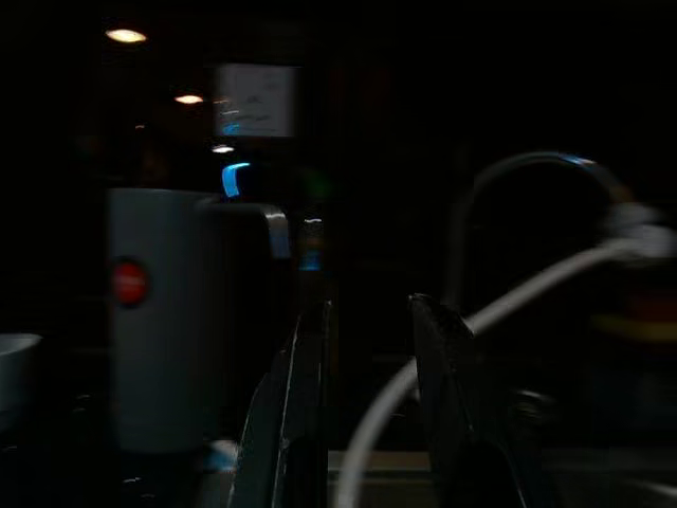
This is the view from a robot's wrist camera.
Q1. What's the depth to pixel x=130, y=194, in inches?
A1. 14.3 inches

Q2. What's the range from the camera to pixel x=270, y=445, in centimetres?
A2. 6.3 centimetres

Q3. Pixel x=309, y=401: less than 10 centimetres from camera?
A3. Yes

